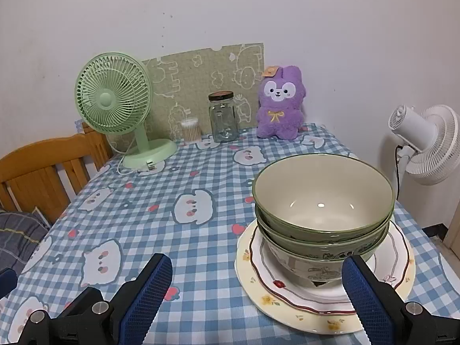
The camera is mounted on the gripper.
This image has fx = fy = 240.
the purple plush physical width:
12.2 cm
